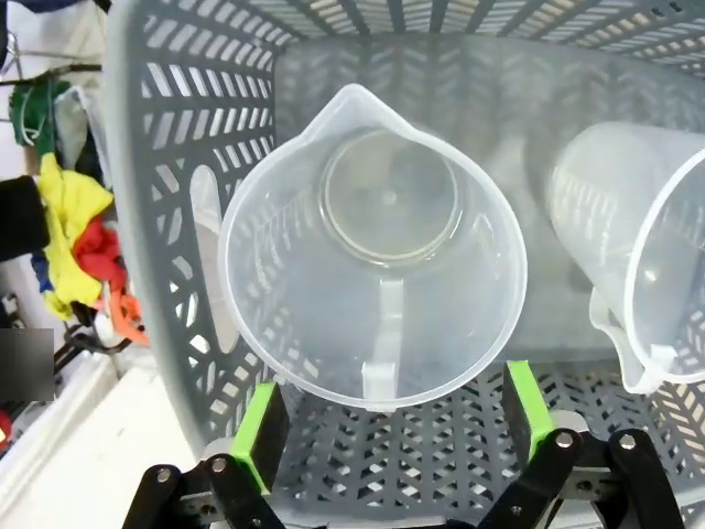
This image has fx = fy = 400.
Check which of pixel (671,186) and pixel (675,460) is farther from the camera.
pixel (675,460)
how far away is pixel (675,460) from pixel (331,506)
Measure in centimeters.
18.7 centimetres
Find the depth of pixel (525,396). Measure in centimeters.
11.2 centimetres
